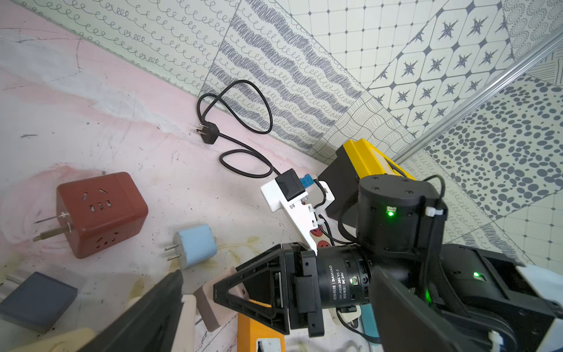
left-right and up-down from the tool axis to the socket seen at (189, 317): left by 0.080 m; down by 0.102 m
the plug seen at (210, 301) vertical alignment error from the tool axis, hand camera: down by 0.132 m
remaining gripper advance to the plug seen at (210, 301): 0.072 m
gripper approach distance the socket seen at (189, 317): 0.041 m
